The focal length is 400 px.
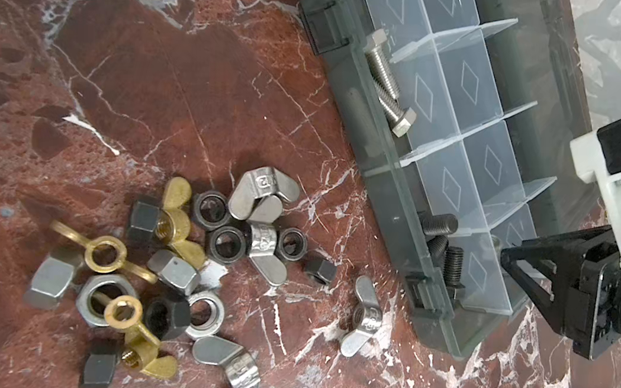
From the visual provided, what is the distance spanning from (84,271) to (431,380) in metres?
0.262

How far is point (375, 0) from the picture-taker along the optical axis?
0.325 metres

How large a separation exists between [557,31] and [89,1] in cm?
51.5

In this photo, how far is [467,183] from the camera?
298mm

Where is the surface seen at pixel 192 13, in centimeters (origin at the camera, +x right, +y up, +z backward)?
(-6.7, 10.1, -27.1)

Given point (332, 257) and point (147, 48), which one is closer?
point (147, 48)

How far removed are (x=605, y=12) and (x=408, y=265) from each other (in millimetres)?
534

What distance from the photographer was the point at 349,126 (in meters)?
0.301

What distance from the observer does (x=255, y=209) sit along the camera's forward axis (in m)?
0.264

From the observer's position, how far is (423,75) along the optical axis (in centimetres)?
30.4

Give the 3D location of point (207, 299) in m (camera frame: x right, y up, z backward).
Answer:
(-0.056, -0.057, -0.242)

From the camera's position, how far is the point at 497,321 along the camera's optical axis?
0.304 metres

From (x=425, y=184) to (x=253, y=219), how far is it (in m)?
0.159

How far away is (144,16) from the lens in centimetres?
25.8

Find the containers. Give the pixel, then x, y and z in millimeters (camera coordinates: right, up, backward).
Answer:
(378, 205), at (54, -9, -304)

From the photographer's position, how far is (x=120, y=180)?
0.240 m

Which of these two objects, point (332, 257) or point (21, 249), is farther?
point (332, 257)

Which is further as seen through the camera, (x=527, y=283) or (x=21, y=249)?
(x=527, y=283)

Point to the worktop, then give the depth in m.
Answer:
[15,57], 0.229 m
